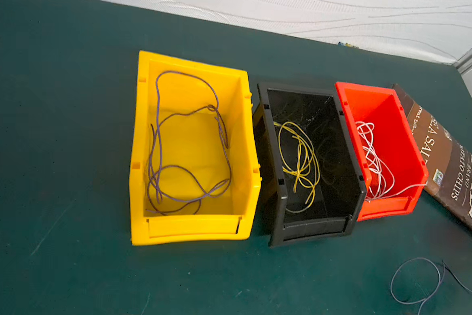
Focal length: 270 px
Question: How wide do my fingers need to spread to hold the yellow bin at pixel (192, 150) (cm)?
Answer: 11.6 cm

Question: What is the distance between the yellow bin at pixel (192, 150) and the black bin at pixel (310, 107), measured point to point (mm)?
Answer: 174 mm

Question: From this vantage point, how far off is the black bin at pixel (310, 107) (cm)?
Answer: 38.8 cm

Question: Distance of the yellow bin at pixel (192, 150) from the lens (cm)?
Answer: 34.5 cm

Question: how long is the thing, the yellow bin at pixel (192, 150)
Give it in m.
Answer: 0.182 m

